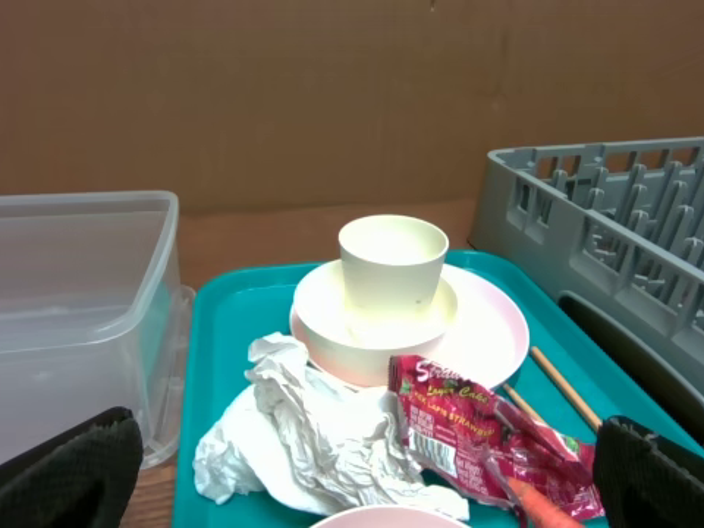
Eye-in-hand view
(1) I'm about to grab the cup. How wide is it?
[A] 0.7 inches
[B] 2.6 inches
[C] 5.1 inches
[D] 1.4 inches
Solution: B
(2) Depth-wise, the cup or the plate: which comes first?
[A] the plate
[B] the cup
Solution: B
